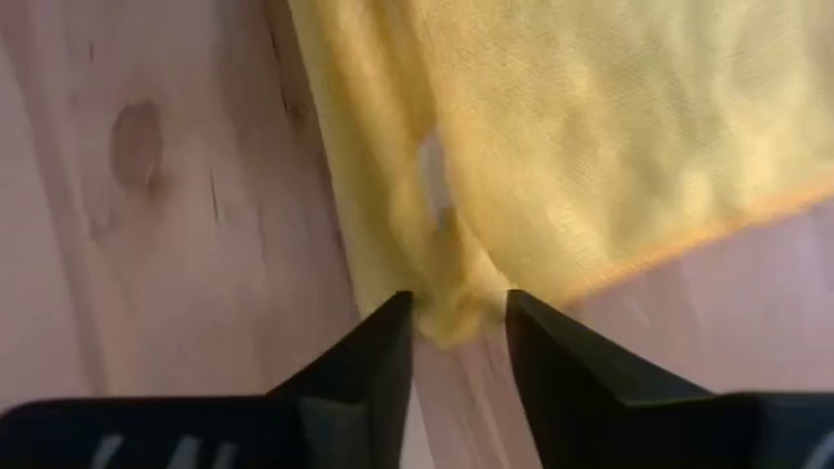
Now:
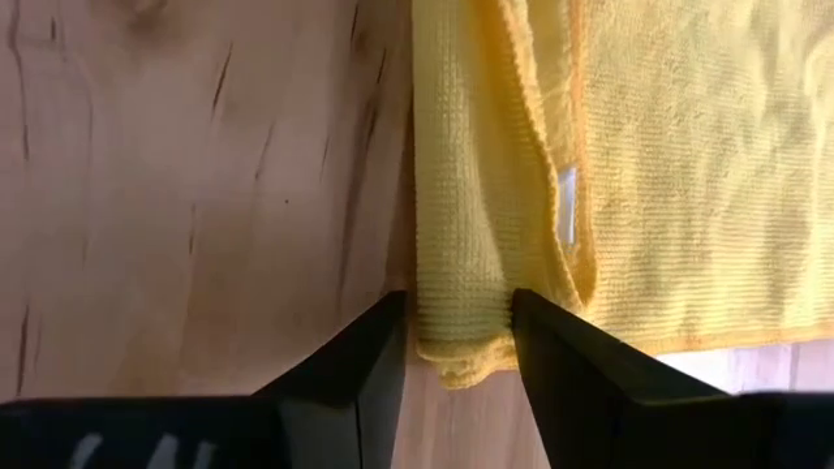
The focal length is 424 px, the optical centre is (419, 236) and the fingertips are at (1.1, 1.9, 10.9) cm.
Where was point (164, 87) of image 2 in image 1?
[182, 221]
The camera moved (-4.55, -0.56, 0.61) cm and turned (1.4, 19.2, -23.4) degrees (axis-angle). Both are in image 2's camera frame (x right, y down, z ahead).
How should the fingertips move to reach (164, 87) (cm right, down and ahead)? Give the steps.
In image 1: (182, 221)
Lens distortion: small
Corrected for the turn = (182, 221) rotated by (-1.4, -19.2, 23.4) degrees = (-17, 73)
Disparity in x = -17 - 164 = -181 px
Pixels from centre = -17 - 419 = -436 px
Depth = (focal length * move right - pixels from centre * move ahead) / disparity = (424 * (-4.55) - (-436) * 0.61) / (-181) = (-1929.2 - (-265.96)) / (-181) = -1663.24 / (-181) = 9.2 cm
Right of the camera = (x - centre x) * depth / focal length = (164 - 419) * 9.2 / 424 = -5.5 cm
Down from the camera = (y - centre y) * depth / focal length = (87 - 236) * 9.2 / 424 = -3.2 cm
Offset = (right, down, depth) - fingertips = (-5.5, -3.2, 9.2) - (1.1, 1.9, 10.9) = (-6.6, -5.1, -1.7) cm
Would closing now pinch that exact spot? no
